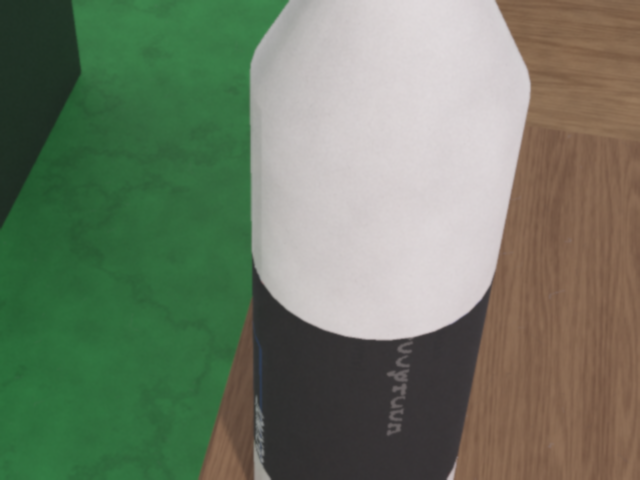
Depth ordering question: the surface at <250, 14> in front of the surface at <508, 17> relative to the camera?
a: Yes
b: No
b
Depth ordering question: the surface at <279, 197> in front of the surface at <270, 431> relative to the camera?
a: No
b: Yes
b
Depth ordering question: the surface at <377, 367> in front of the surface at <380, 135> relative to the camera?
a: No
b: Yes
a
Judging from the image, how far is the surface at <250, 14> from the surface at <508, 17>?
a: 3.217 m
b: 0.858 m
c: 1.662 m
b
